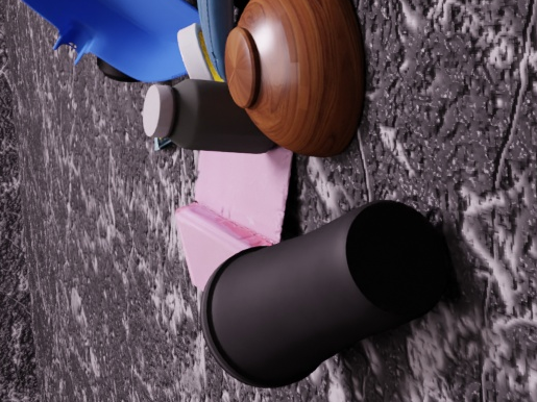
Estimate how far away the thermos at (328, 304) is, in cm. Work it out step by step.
Edge pixels: (211, 350), (442, 233)
Real span parallel to the image plane ≈ 17.8 cm
Span in the image = √((442 − 211)² + (350 − 233)²) = 259 px
Focal length ≈ 960 px
Distance = focal length × real span / span in the image = 960 × 17.8 / 259 = 66.0 cm
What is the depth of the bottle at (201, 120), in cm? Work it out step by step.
Edge pixels: (144, 131), (269, 138)
Real span parallel to the image plane ≈ 10.5 cm
Span in the image = √((269 − 144)² + (138 − 131)²) = 125 px
Distance = focal length × real span / span in the image = 960 × 10.5 / 125 = 80.6 cm
